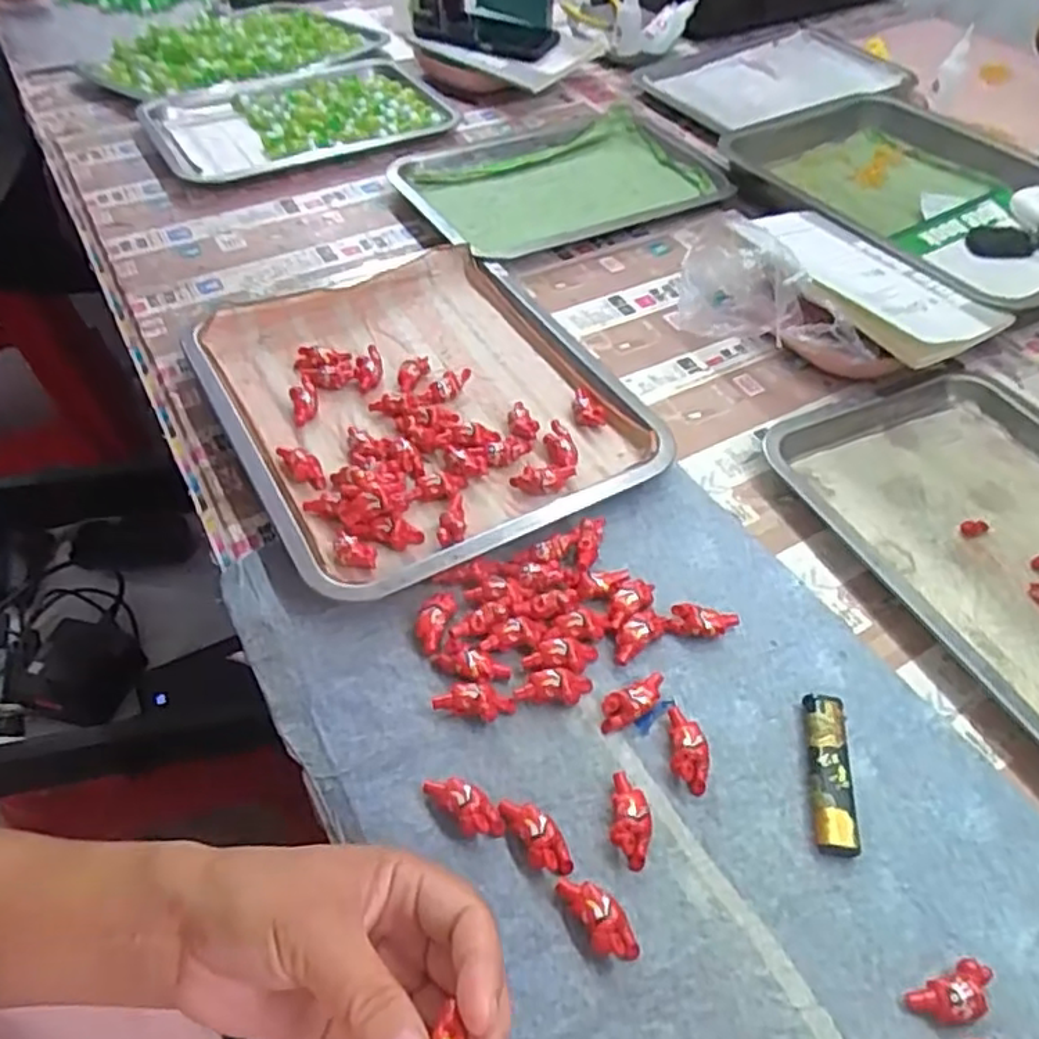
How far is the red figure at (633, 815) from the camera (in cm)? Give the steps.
Edge pixels: (618, 771), (639, 871)
Physical size ≈ 4.9 cm
Size in pixels = √((639 - 618)² + (871 - 771)²) = 102 px
Focal length ≈ 770 px
Depth = focal length × physical size / size in pixels = 770 × 4.9 / 102 = 37.0 cm
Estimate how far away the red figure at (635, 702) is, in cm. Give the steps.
Edge pixels: (602, 732), (662, 675)
Physical size ≈ 4.4 cm
Size in pixels = √((662 - 602)² + (732 - 675)²) = 83 px
Depth = focal length × physical size / size in pixels = 770 × 4.4 / 83 = 40.8 cm
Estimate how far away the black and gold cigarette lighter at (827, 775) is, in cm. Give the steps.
Edge pixels: (820, 694), (838, 855)
Physical size ≈ 8.2 cm
Size in pixels = √((838 - 820)² + (855 - 694)²) = 162 px
Depth = focal length × physical size / size in pixels = 770 × 8.2 / 162 = 39.0 cm
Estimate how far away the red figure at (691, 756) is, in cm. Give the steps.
Edge pixels: (671, 705), (700, 796)
Physical size ≈ 4.9 cm
Size in pixels = √((700 - 671)² + (796 - 705)²) = 96 px
Depth = focal length × physical size / size in pixels = 770 × 4.9 / 96 = 39.3 cm
